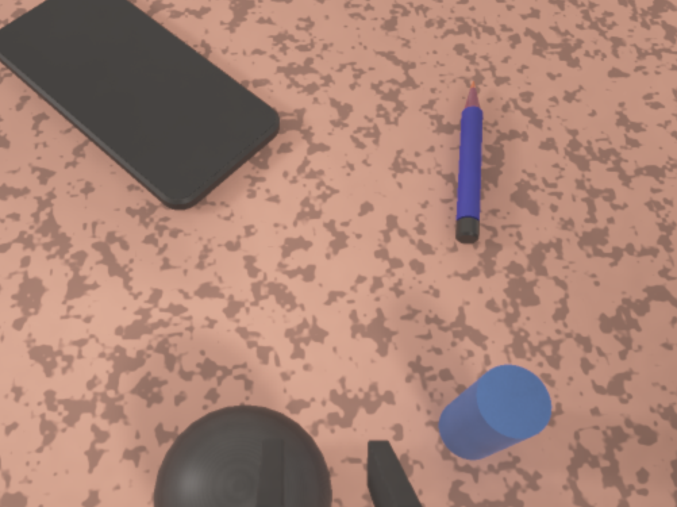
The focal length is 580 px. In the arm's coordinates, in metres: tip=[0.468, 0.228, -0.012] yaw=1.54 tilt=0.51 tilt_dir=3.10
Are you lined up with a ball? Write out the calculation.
Ball: at (224, 494)
Where the gripper would land: (314, 481)
Gap right in the image: about -0.025 m
Gap up in the image: about -0.005 m
Image right, in the arm's axes = (cos(yaw), sin(yaw)) = (cos(1.54), sin(1.54)) = (0.031, 1.000)
Image up, in the arm's axes = (-sin(yaw), cos(yaw)) = (-1.000, 0.031)
Move = gap right * image right + gap up * image up = -0.025 * (0.031, 1.000) + (-0.005) * (-1.000, 0.031) = (0.004, -0.025) m
New position = tip + move = (0.468, 0.228) + (0.004, -0.025) = (0.472, 0.203) m
Length of the move = sqrt(0.004^2 + (-0.025)^2) = 0.025 m
Lined up (within 0.02 m)? 0.025 >= 0.02, so no
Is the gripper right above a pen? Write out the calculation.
Pen: at (469, 171)
Where the gripper would land: (314, 481)
Gap right in the image: about 0.074 m
Gap up in the image: about 0.138 m
Image right, in the arm's axes = (cos(yaw), sin(yaw)) = (cos(1.54), sin(1.54)) = (0.031, 1.000)
Image up, in the arm's axes = (-sin(yaw), cos(yaw)) = (-1.000, 0.031)
Move = gap right * image right + gap up * image up = 0.074 * (0.031, 1.000) + 0.138 * (-1.000, 0.031) = (-0.136, 0.078) m
New position = tip + move = (0.468, 0.228) + (-0.136, 0.078) = (0.332, 0.306) m
Length of the move = sqrt((-0.136)^2 + 0.078^2) = 0.157 m
Lined up (within 0.02 m)? 0.157 >= 0.02, so no
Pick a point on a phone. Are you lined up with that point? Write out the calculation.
Phone: at (137, 91)
Where the gripper would land: (314, 481)
Gap right in the image: about -0.082 m
Gap up in the image: about 0.183 m
Image right, in the arm's axes = (cos(yaw), sin(yaw)) = (cos(1.54), sin(1.54)) = (0.031, 1.000)
Image up, in the arm's axes = (-sin(yaw), cos(yaw)) = (-1.000, 0.031)
Move = gap right * image right + gap up * image up = -0.082 * (0.031, 1.000) + 0.183 * (-1.000, 0.031) = (-0.186, -0.076) m
New position = tip + move = (0.468, 0.228) + (-0.186, -0.076) = (0.282, 0.152) m
Length of the move = sqrt((-0.186)^2 + (-0.076)^2) = 0.201 m
Lined up (within 0.02 m)? 0.201 >= 0.02, so no
